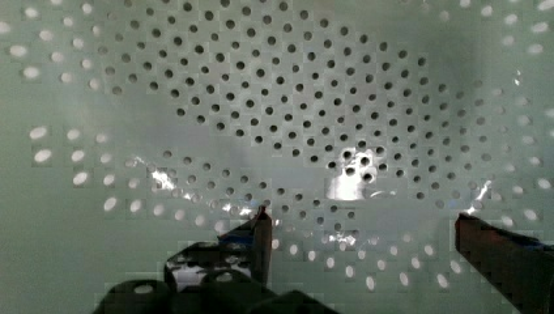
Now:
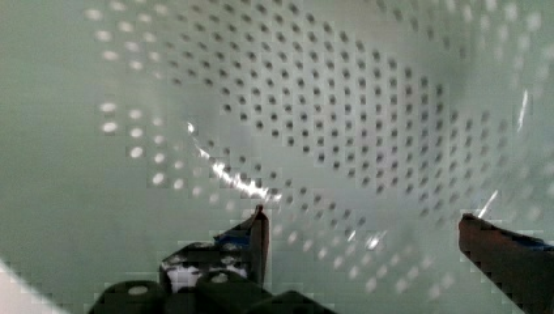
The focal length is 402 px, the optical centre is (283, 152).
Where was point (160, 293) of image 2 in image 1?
on the gripper
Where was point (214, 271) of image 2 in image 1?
on the gripper
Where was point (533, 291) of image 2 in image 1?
on the gripper
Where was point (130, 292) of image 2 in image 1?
on the gripper
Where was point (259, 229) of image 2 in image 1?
on the gripper
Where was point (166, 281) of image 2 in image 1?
on the gripper
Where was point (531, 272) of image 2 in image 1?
on the gripper
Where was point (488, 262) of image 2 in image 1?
on the gripper
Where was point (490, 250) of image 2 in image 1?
on the gripper
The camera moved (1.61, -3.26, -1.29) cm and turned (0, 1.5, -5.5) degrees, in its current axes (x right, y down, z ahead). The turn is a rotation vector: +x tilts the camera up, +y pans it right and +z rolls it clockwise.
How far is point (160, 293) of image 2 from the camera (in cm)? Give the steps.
Same point in image 1: it moves with the camera, so can't triangulate
Depth: about 9.6 cm
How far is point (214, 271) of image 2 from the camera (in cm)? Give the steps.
Same point in image 1: it moves with the camera, so can't triangulate
Depth: about 10.6 cm
